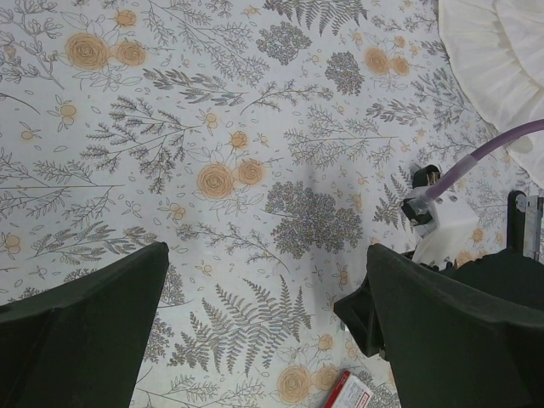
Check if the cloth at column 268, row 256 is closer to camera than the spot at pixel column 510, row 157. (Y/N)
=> Y.
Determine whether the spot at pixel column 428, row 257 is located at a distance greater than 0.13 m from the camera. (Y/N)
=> Y.
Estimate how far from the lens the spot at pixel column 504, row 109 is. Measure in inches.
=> Maybe 19.9 in.
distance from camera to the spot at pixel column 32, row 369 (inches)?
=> Somewhere near 2.6 in.
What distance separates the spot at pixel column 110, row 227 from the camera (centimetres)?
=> Estimated at 31.7 cm.
